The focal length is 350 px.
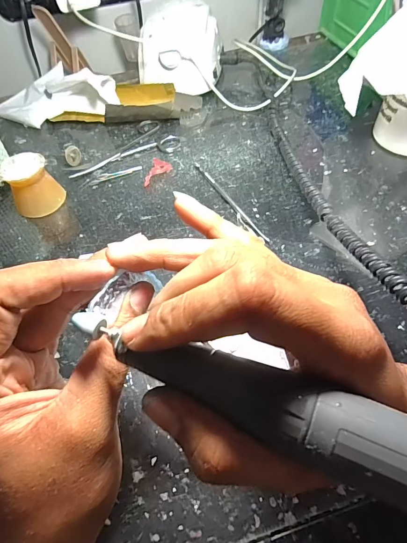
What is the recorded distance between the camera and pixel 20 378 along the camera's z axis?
14.7 centimetres

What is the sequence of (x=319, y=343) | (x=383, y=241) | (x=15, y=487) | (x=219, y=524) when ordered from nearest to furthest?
(x=319, y=343) < (x=15, y=487) < (x=219, y=524) < (x=383, y=241)

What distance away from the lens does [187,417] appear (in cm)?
11.6

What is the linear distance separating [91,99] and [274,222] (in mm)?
301

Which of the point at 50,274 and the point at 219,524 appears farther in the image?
the point at 219,524

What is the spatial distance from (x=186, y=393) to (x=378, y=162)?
14.34 inches

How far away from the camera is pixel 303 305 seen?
10.4cm

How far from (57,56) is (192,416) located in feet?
1.82

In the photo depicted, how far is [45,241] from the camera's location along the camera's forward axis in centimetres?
34.4

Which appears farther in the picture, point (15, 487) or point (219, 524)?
point (219, 524)

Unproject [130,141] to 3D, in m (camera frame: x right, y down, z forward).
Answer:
(-0.091, -0.162, 0.433)

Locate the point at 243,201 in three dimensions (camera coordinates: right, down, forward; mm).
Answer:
(42, -72, 360)

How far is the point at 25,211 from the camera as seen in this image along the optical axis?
1.191 feet

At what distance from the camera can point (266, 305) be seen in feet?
0.32

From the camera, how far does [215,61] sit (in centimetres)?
48.0

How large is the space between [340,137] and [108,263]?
14.28 inches

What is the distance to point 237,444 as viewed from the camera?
0.11 metres

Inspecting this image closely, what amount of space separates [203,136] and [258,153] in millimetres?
73

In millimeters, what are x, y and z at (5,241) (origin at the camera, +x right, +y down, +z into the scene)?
(-198, -30, 348)

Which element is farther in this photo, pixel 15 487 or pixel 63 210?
pixel 63 210

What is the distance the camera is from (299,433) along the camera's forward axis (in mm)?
105

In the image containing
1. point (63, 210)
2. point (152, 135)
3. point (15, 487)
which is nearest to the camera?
point (15, 487)

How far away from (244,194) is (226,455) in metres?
0.29
